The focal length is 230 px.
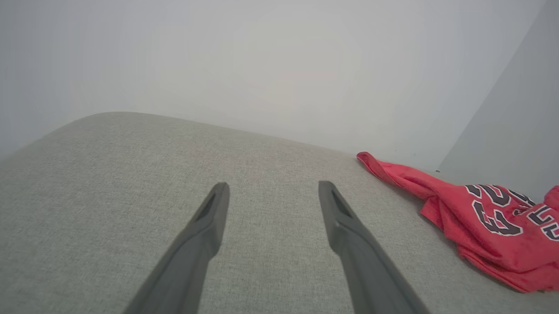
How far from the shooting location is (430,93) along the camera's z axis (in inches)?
23.56

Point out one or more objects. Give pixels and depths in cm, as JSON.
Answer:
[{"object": "garment", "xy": [489, 240], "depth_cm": 24.2}, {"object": "grey cushion", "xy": [99, 198], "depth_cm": 22.2}]

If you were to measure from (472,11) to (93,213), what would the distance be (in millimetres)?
783

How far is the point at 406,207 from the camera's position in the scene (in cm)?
31.2

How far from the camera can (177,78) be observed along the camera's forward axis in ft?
1.889

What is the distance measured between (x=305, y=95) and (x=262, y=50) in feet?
0.511

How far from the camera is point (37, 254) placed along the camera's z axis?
0.169 m

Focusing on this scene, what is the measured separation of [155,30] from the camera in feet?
1.675

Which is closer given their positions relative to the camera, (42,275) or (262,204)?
(42,275)

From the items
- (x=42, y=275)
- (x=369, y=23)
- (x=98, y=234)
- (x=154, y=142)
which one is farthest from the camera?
(x=369, y=23)

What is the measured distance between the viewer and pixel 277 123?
64.7cm

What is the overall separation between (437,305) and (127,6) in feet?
2.428

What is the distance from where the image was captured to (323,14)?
49.7 centimetres

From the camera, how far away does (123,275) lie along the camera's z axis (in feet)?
0.563

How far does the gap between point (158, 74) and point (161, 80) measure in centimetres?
1.5

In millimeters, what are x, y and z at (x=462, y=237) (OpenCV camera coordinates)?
(210, 92, 256)

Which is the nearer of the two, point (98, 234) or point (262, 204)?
point (98, 234)

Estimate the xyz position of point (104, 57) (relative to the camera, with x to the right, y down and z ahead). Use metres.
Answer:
(-0.446, -0.253, 0.546)
